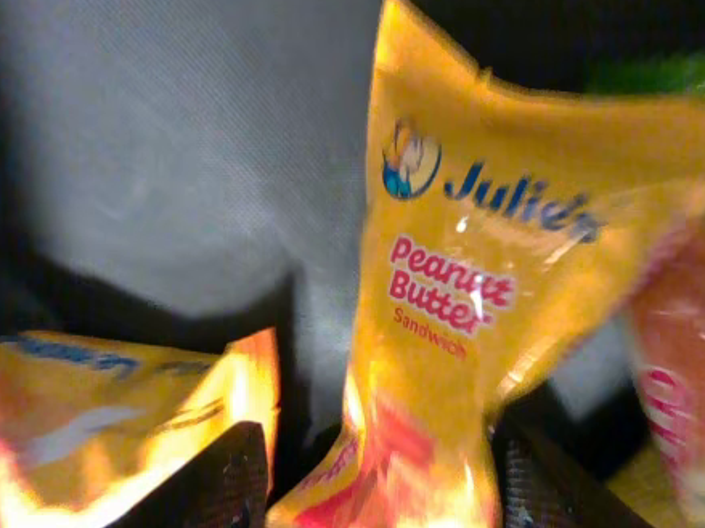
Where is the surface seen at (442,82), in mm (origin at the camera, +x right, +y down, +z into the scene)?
(14, -28, 81)

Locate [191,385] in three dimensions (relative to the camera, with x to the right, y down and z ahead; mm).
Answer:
(-34, 26, 112)

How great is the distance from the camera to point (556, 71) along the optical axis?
0.099 metres

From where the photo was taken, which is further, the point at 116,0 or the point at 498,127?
the point at 116,0

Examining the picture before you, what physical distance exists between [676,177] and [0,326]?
15.2 centimetres

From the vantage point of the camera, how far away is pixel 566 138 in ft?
0.243

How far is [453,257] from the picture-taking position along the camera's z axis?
0.254ft

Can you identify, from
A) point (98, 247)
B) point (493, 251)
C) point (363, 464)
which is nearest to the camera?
point (493, 251)

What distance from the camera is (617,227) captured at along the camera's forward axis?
7.0 cm

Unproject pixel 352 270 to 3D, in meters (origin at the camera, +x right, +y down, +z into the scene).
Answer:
(0.000, 0.001, 0.119)

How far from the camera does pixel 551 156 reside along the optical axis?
7.4 centimetres

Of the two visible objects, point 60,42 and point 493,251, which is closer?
point 493,251

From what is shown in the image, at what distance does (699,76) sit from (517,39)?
33 millimetres

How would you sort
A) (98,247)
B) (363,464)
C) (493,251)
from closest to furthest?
(493,251) < (363,464) < (98,247)

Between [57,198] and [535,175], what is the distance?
106 mm

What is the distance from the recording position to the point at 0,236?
128 millimetres

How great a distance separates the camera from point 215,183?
0.383 feet

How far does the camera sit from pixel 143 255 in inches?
4.92

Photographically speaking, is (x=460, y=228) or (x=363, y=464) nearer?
(x=460, y=228)

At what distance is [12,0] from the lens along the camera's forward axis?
0.109 metres

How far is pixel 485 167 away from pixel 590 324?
0.027m

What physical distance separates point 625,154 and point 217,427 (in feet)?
0.295

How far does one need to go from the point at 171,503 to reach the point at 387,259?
0.046m
